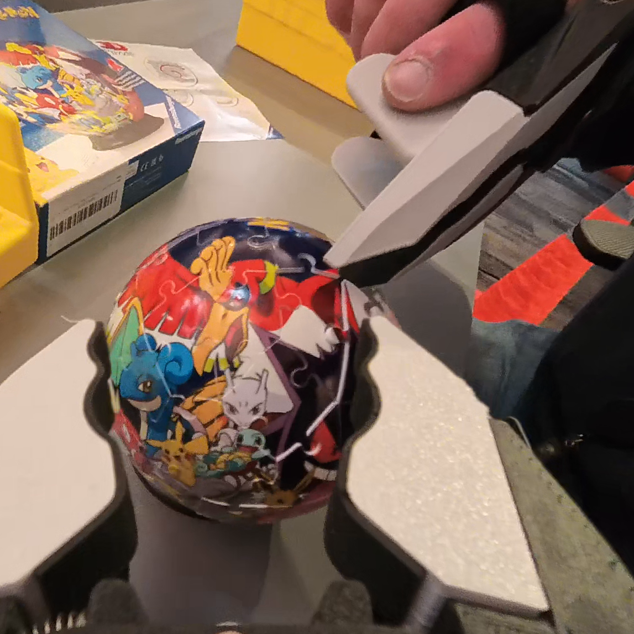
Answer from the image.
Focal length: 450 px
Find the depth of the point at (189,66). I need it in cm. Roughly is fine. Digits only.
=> 56
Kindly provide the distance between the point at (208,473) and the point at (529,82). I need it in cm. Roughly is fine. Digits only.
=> 14
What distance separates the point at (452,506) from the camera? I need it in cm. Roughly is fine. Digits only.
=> 7
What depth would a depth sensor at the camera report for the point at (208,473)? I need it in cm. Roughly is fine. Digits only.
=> 13
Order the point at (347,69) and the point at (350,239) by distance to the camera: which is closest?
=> point at (350,239)
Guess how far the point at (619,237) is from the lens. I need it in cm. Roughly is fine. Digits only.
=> 55
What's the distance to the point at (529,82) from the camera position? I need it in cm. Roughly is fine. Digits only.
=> 14
